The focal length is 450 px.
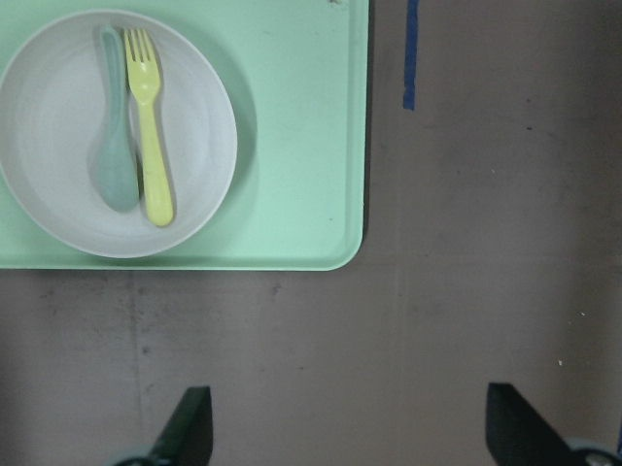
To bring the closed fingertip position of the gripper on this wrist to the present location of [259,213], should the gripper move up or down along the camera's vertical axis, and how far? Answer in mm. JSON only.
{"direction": "up", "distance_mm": 77}

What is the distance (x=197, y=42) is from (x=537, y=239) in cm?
35.0

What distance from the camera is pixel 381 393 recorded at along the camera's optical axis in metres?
0.440

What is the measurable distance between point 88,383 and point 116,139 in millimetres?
233

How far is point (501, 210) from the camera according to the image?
16.20 inches

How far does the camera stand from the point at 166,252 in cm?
40.9

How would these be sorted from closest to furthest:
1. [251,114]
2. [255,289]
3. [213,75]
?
[213,75] < [251,114] < [255,289]

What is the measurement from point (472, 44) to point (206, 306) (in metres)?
0.332

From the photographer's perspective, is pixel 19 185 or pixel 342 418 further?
pixel 342 418

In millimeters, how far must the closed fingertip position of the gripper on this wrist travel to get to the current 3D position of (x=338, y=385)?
291

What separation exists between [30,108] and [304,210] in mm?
247

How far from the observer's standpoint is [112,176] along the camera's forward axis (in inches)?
15.48

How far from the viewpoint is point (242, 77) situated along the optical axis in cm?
38.6

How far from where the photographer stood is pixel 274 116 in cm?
39.3

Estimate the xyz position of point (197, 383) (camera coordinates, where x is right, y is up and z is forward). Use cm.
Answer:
(-11.0, -14.3, 43.2)

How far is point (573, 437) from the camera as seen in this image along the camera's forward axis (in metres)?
0.455

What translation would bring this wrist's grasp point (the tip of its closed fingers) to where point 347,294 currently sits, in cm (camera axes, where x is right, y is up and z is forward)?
(2.1, 0.2, 26.1)

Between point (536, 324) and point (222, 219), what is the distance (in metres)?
0.314

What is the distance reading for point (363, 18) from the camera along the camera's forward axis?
379mm

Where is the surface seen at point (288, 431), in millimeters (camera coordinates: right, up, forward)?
(-24, -194, 444)

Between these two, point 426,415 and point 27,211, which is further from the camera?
point 426,415

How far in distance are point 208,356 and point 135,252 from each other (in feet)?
0.392

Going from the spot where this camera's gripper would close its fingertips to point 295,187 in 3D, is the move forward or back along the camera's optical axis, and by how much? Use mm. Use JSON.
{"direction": "forward", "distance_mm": 243}

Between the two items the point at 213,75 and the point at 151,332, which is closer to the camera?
the point at 213,75

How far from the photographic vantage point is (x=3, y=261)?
0.404 m

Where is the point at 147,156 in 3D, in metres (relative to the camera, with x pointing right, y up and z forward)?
(-0.141, 0.066, 0.384)

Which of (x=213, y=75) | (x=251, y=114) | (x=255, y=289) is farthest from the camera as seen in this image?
(x=255, y=289)
